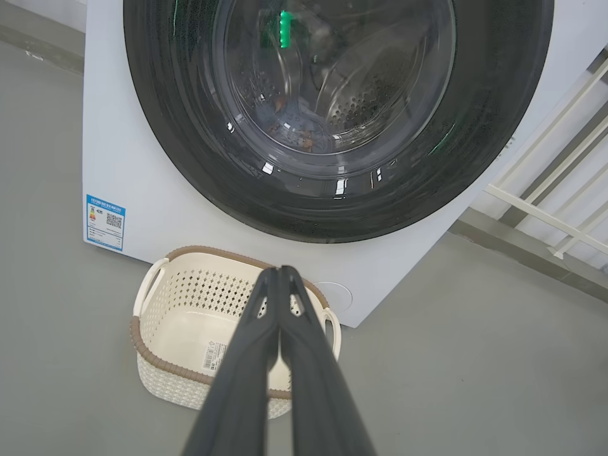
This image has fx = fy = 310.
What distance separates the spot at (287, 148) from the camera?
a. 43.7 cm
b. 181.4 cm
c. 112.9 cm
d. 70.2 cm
a.
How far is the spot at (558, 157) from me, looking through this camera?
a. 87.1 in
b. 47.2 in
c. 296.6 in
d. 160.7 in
b.
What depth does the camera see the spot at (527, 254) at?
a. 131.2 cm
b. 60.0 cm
a.
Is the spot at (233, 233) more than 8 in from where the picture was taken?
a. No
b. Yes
b.
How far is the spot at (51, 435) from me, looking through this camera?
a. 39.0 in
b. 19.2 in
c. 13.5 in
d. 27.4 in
c.
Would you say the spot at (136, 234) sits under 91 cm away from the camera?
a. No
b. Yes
b.
